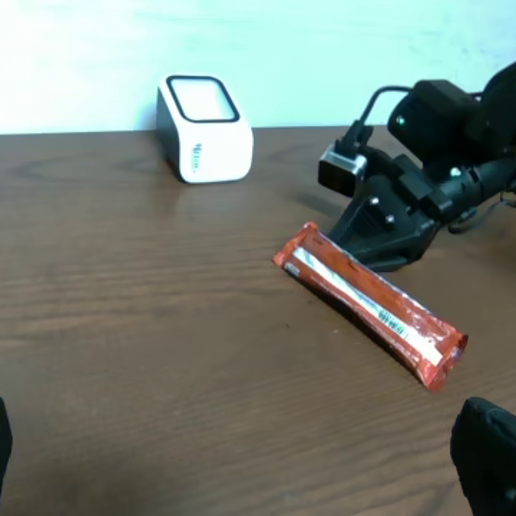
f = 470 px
which way to nudge the arm for the shiny red-brown snack wrapper at pixel (423, 338), left or right
right
